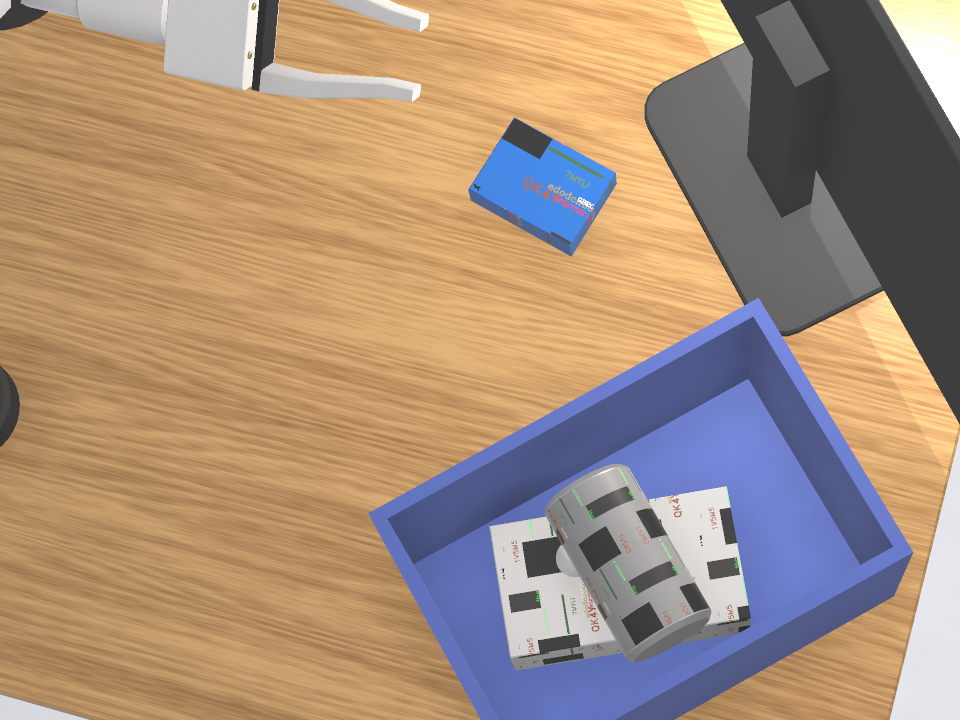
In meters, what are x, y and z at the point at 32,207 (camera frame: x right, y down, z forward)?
(-0.343, -0.117, 1.977)

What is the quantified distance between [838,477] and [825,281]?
20.8 centimetres

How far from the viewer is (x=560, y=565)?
1.787 m

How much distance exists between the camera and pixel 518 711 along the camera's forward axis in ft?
6.053

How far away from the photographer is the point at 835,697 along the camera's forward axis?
6.012 feet

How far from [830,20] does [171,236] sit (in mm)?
591

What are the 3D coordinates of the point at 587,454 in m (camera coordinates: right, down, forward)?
(0.077, 0.068, 1.849)

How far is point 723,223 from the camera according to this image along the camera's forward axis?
192.0 cm

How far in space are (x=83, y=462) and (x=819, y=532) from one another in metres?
0.546

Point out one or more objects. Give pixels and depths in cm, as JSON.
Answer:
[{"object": "can", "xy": [627, 562], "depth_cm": 171.9}]

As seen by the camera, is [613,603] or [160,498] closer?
[613,603]

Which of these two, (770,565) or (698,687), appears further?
(770,565)

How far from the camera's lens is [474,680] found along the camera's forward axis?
1.685 metres

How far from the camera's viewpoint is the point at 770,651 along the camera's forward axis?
1768 millimetres

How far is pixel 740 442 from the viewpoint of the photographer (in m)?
1.883

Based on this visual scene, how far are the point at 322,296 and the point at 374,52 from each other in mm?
199

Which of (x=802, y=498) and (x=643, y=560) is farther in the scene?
(x=802, y=498)

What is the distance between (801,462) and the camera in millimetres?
1863
